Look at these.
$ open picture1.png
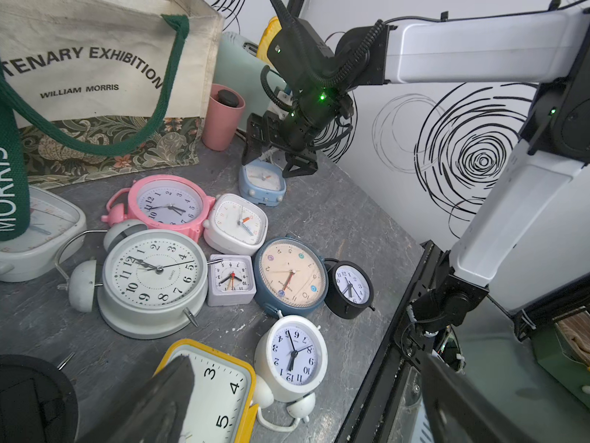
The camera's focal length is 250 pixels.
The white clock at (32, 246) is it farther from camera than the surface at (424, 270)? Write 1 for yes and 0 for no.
0
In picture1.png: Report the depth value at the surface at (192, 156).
50 centimeters
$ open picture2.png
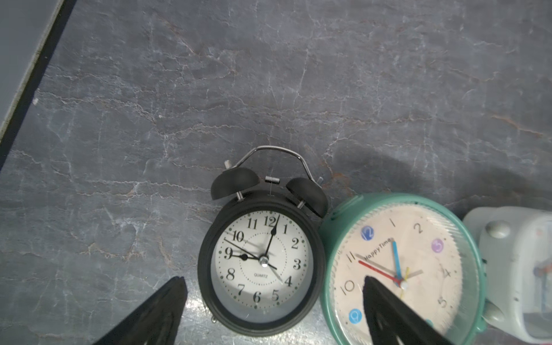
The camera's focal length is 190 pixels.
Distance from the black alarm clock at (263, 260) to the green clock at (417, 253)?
12 centimeters
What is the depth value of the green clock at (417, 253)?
15 centimeters
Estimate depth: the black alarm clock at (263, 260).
13 centimeters
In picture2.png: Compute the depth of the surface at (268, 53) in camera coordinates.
17 centimeters
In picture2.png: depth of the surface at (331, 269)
13 centimeters
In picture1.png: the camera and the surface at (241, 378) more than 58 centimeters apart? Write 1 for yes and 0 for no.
0
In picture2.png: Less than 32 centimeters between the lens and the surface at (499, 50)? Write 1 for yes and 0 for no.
1
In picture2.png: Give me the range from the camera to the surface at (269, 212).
13 centimeters
